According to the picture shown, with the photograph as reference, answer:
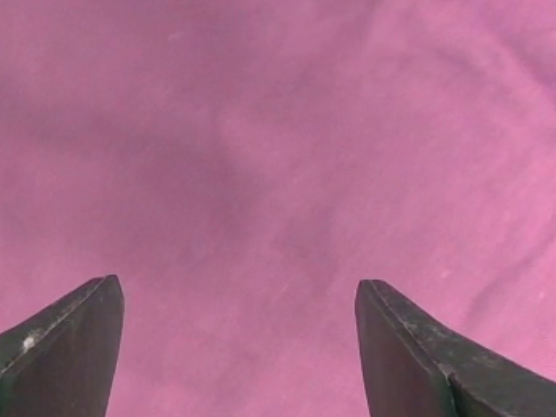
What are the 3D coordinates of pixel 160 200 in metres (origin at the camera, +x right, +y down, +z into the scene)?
(-0.036, -0.002, 0.192)

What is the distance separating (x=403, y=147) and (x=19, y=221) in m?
0.120

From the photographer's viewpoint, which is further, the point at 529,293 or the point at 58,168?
the point at 529,293

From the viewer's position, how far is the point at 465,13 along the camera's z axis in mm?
181

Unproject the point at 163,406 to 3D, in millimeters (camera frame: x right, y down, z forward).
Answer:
(-41, 71, 222)

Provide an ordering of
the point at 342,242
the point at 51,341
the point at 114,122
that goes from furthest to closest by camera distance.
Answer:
the point at 342,242
the point at 114,122
the point at 51,341

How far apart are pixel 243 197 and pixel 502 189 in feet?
0.275

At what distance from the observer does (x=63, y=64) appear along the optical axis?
17.4 cm

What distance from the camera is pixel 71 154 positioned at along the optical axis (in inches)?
7.22

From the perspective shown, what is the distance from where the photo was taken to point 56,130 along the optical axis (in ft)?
0.591

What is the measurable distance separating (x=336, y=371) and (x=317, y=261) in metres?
0.046

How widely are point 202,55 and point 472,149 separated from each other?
88 millimetres

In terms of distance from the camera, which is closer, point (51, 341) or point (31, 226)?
point (51, 341)

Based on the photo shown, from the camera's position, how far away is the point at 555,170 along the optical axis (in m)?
0.204

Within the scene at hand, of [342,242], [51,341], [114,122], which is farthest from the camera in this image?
[342,242]

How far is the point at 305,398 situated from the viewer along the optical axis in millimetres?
227

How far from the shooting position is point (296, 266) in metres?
0.206

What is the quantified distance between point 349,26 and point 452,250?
8.2 cm

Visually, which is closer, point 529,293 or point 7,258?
point 7,258

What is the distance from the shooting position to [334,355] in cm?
22.2

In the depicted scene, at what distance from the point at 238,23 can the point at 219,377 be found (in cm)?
12.1

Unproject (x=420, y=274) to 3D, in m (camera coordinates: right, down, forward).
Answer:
(0.048, 0.022, 0.213)

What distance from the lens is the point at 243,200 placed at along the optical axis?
195 mm
